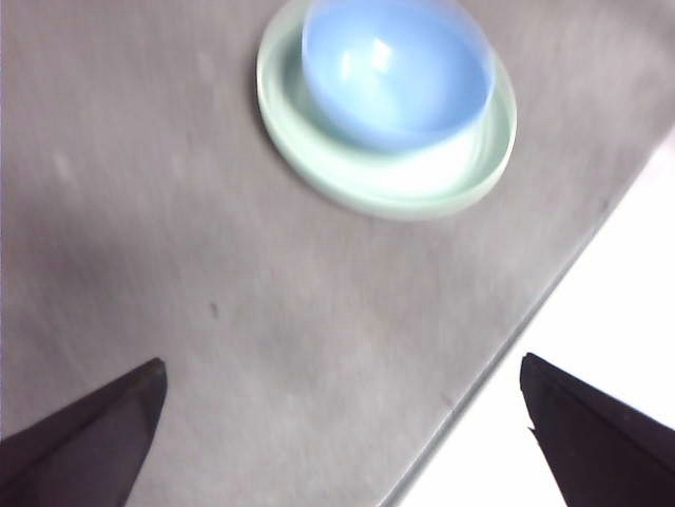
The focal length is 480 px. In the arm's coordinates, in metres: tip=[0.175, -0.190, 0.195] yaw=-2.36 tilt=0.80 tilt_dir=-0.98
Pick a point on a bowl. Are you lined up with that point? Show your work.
Bowl: pixel (400, 66)
Going straight down, the gripper lands at: (289, 427)
Gap right in the picture ≈ 0.073 m
Gap up in the picture ≈ 0.268 m
Picture right, in the arm's axes = (cos(yaw), sin(yaw)) = (cos(-2.36), sin(-2.36)) = (-0.710, -0.704)
Picture up, in the arm's axes = (-sin(yaw), cos(yaw)) = (0.704, -0.710)
Move = gap right × picture right + gap up × picture up = 0.073 × (-0.710, -0.704) + 0.268 × (0.704, -0.710) = (0.137, -0.242) m
Target = tip + move = (0.175, -0.190) + (0.137, -0.242) = (0.312, -0.432) m
Length of the move = √(0.137² + (-0.242)²) = 0.278 m
Lined up (within 0.02 m)? 0.278 ≥ 0.02, so no
